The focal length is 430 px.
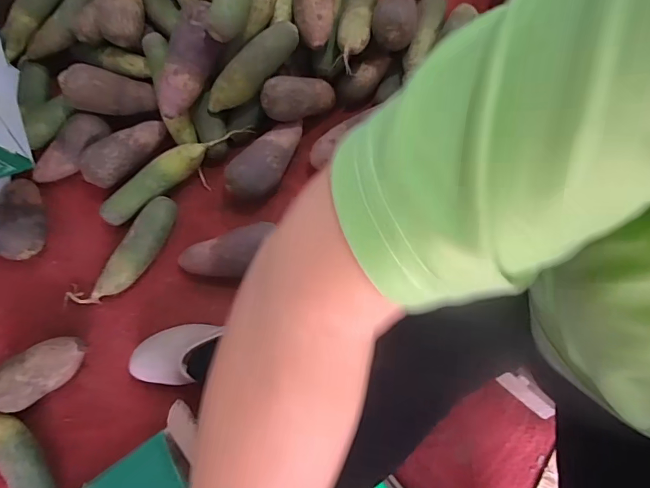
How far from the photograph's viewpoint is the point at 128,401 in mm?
683

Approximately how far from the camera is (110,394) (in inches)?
27.21

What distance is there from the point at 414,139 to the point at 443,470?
65.5cm

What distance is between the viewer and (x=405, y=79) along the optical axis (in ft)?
2.484

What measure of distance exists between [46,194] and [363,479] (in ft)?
2.474

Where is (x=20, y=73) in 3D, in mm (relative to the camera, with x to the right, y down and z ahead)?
(-578, -324, 819)

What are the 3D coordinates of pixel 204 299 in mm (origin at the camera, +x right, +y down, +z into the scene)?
(-204, 94, 735)

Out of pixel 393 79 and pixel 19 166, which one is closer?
pixel 19 166

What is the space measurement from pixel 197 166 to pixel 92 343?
1.131 feet

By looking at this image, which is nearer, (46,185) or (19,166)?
(19,166)

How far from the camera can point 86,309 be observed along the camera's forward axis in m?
0.732

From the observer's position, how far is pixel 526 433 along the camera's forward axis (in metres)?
0.665

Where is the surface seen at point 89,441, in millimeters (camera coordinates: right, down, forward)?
(-365, 307, 669)

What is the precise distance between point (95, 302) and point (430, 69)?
74.1 centimetres

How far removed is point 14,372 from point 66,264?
0.639ft

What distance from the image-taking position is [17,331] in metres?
0.723

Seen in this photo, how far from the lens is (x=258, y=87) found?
734mm

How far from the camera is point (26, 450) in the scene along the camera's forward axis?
64.2cm

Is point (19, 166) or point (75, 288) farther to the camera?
point (75, 288)

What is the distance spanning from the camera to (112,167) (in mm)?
740

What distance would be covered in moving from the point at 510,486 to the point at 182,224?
675 mm

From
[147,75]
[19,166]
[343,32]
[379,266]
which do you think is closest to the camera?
[379,266]

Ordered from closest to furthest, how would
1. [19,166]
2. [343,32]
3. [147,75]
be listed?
1. [19,166]
2. [343,32]
3. [147,75]
